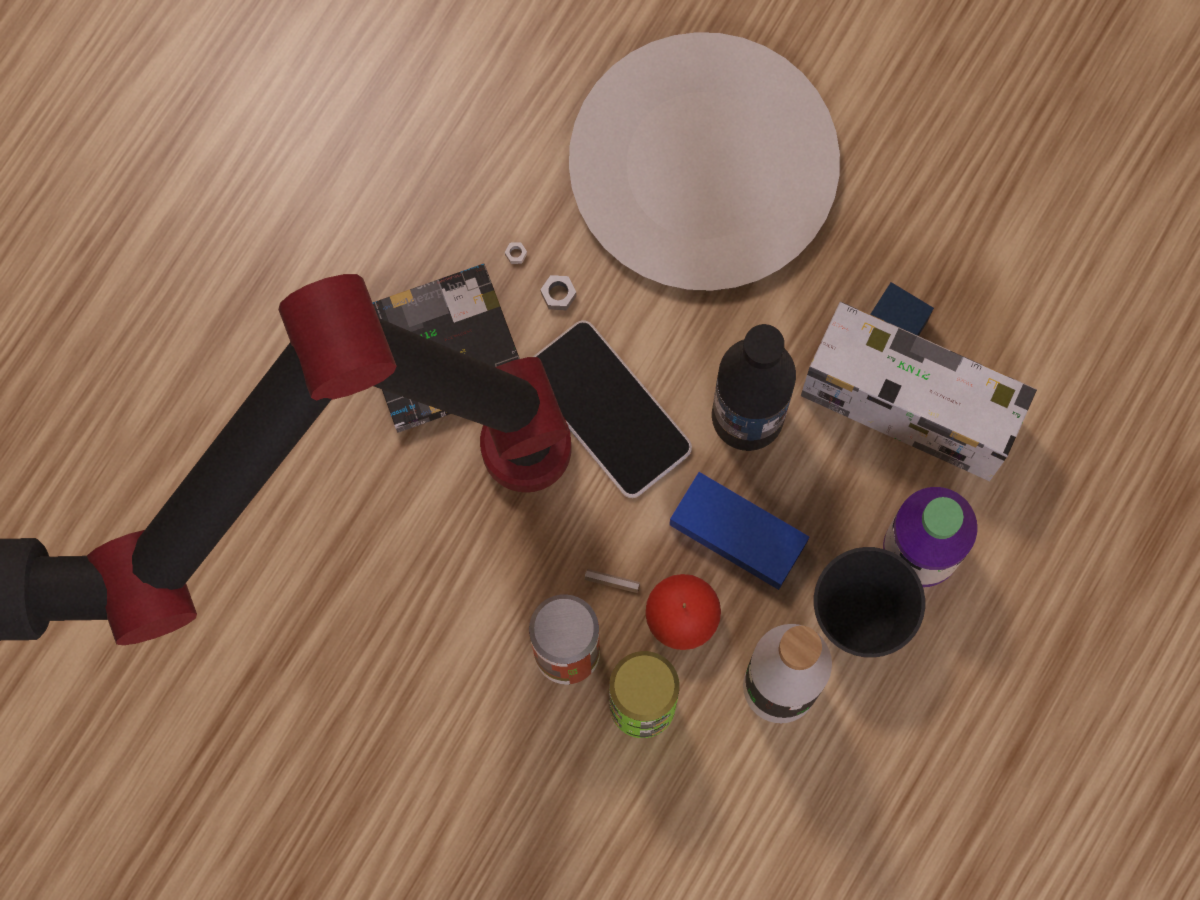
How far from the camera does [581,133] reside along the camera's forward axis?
6.961 ft

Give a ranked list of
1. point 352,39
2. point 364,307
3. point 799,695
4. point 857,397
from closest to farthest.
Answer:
point 364,307
point 799,695
point 857,397
point 352,39

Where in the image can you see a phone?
[612, 410]

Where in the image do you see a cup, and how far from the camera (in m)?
[869,602], 2.048 m

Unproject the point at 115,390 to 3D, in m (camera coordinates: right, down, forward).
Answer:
(-0.400, -0.049, 2.093)

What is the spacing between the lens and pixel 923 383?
78.34 inches

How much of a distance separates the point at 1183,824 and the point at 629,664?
474mm

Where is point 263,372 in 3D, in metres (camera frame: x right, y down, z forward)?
(-0.278, -0.064, 2.096)

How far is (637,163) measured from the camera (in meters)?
2.128

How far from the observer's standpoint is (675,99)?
2.140m

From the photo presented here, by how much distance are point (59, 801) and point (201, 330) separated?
0.401 metres

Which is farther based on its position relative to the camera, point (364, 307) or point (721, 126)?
point (721, 126)

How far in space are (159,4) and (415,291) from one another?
346 millimetres

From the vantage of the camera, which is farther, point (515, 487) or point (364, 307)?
point (515, 487)

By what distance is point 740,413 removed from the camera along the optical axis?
1960 millimetres

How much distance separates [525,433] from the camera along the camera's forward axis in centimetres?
190.5

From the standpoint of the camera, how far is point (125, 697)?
2.038 meters

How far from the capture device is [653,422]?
207.6cm

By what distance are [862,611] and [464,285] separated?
42.1cm
